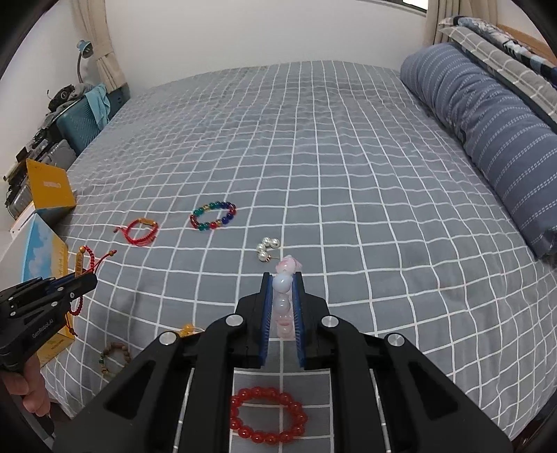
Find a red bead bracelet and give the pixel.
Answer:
(268, 416)

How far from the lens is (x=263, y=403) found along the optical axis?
0.505 ft

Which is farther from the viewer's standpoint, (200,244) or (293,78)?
(293,78)

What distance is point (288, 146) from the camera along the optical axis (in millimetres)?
425

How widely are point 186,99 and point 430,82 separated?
917 millimetres

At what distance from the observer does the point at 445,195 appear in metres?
0.300

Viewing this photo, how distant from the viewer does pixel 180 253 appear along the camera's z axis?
264 millimetres

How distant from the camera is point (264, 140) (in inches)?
17.55

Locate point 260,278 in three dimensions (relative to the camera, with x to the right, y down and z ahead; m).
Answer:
(-0.026, 0.059, 0.236)

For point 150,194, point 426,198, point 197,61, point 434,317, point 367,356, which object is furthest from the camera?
point 197,61

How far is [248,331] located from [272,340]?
144 mm

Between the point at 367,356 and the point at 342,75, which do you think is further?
the point at 342,75

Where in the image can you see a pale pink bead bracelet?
(283, 289)

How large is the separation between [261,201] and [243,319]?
25.6 cm

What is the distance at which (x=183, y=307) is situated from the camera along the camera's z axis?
21.6cm

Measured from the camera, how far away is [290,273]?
12.4cm

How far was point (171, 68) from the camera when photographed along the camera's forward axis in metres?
0.792

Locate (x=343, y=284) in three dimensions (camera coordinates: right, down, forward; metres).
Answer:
(0.065, 0.064, 0.225)

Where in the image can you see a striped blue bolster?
(494, 139)

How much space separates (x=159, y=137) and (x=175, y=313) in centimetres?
56.9
